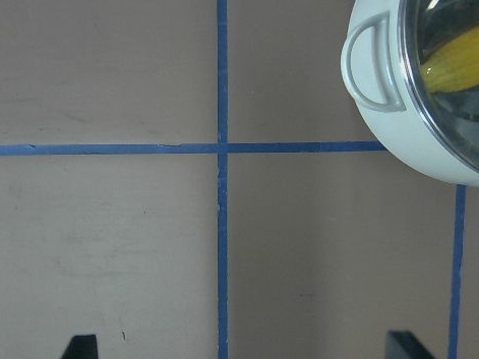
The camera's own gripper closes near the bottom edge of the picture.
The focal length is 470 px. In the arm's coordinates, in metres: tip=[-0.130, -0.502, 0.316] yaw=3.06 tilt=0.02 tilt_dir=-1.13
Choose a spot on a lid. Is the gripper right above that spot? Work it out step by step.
Lid: pixel (461, 7)
Going straight down, the gripper lands at: (217, 204)
Offset right in the picture ≈ 0.216 m
Offset up in the picture ≈ 0.179 m
Picture right, in the arm's axes = (cos(yaw), sin(yaw)) = (cos(3.06), sin(3.06)) = (-0.997, 0.082)
Picture up, in the arm's axes = (-sin(yaw), cos(yaw)) = (-0.082, -0.997)
Move = offset right × picture right + offset up × picture up = 0.216 × (-0.997, 0.082) + 0.179 × (-0.082, -0.997) = (-0.230, -0.161) m
Goal = tip + move = (-0.130, -0.502) + (-0.230, -0.161) = (-0.360, -0.663) m
Distance to move = √((-0.230)² + (-0.161)²) = 0.281 m
Lined up (within 0.02 m)? 0.281 ≥ 0.02, so no
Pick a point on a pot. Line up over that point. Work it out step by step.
Pot: pixel (432, 56)
Going straight down, the gripper lands at: (217, 204)
Offset right in the picture ≈ 0.179 m
Offset up in the picture ≈ 0.133 m
Picture right, in the arm's axes = (cos(yaw), sin(yaw)) = (cos(3.06), sin(3.06)) = (-0.997, 0.082)
Picture up, in the arm's axes = (-sin(yaw), cos(yaw)) = (-0.082, -0.997)
Move = offset right × picture right + offset up × picture up = 0.179 × (-0.997, 0.082) + 0.133 × (-0.082, -0.997) = (-0.189, -0.118) m
Goal = tip + move = (-0.130, -0.502) + (-0.189, -0.118) = (-0.319, -0.620) m
Distance to move = √((-0.189)² + (-0.118)²) = 0.223 m
Lined up before moving (within 0.02 m)? 0.223 ≥ 0.02, so no
